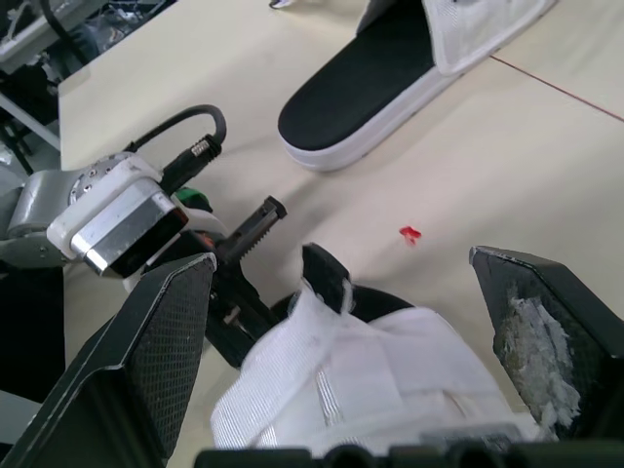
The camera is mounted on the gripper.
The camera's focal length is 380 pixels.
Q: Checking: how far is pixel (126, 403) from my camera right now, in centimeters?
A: ~6.1 cm
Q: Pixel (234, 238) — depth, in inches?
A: ~8.1 in
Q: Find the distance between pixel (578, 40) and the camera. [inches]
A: ~10.2 in
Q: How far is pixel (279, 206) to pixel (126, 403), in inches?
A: ~6.2 in
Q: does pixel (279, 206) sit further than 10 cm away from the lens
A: yes
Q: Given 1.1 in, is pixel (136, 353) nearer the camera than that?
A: no
